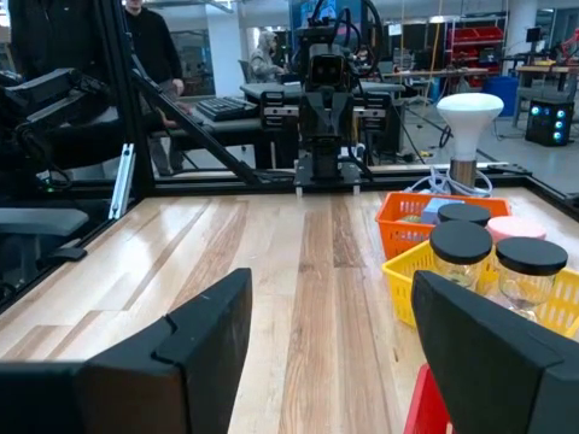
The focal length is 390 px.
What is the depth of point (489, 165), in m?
0.776
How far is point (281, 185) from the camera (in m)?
0.756
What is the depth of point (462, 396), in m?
0.080
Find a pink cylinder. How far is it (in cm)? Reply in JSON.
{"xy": [508, 227], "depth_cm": 32.6}
